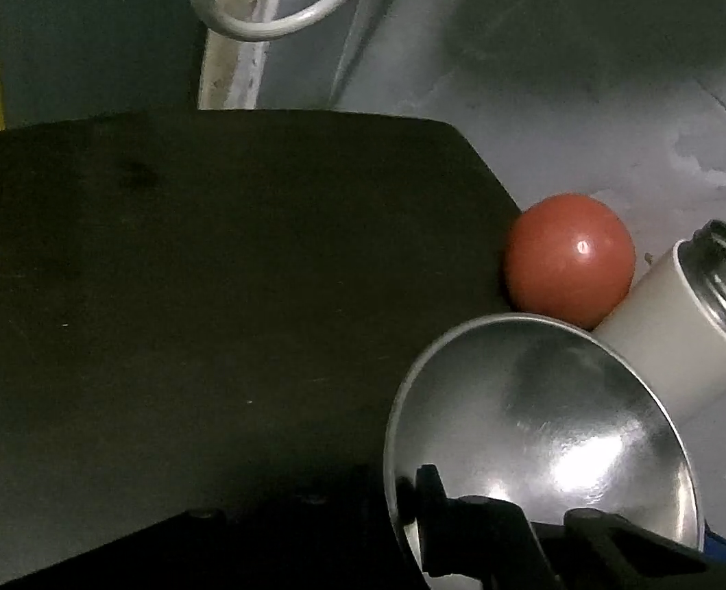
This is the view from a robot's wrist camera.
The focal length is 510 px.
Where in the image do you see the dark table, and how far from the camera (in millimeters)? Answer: 114,294, 202 millimeters
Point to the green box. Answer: I don't see the green box anywhere in the frame.
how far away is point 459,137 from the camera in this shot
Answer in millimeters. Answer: It's 365 millimeters away.
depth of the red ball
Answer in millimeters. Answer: Estimated at 223 millimeters.
